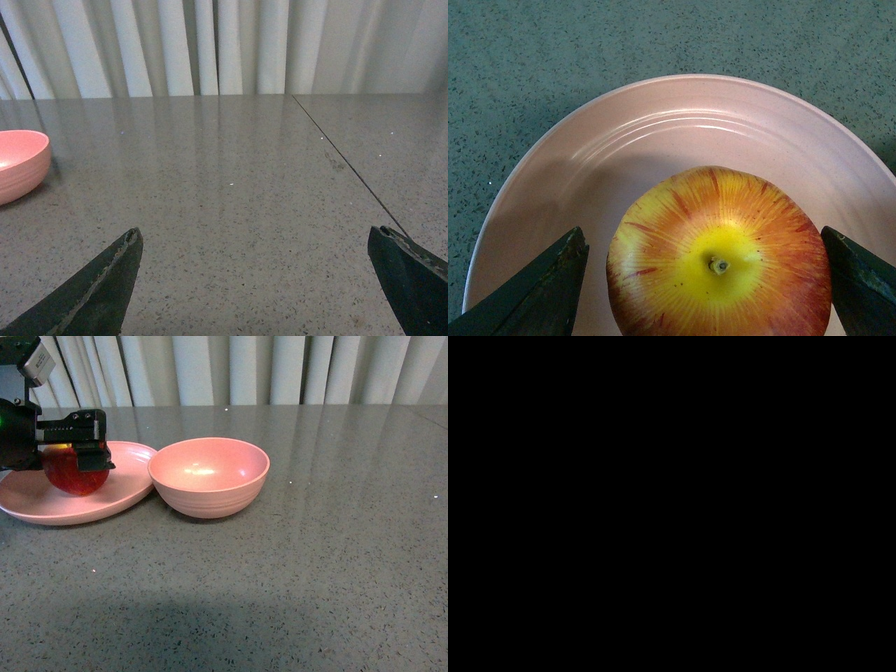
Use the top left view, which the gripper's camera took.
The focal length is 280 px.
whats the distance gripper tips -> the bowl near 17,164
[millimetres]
The bowl near 17,164 is 298mm away.
